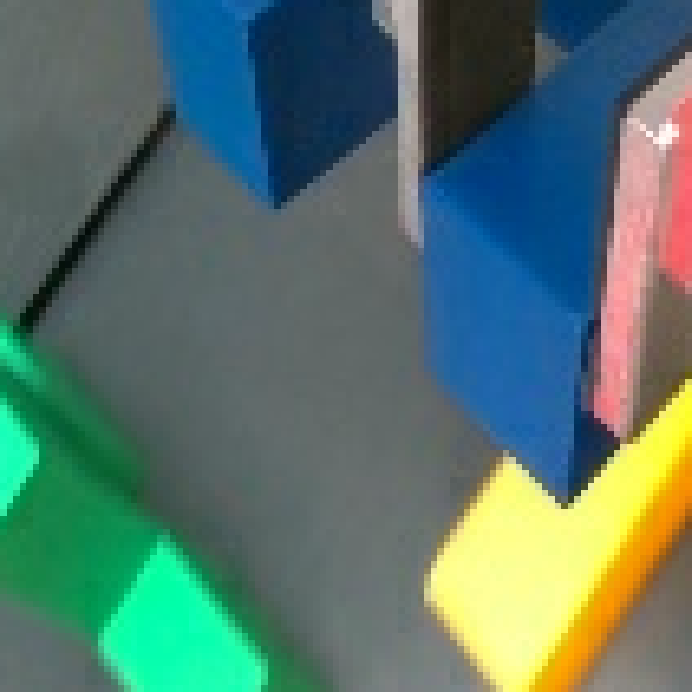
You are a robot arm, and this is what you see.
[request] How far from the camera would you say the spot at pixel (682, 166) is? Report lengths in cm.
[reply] ~10.9cm
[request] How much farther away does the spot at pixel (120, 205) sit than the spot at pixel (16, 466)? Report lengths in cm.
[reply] ~15.3cm
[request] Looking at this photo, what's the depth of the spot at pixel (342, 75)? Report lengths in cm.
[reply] ~19.3cm
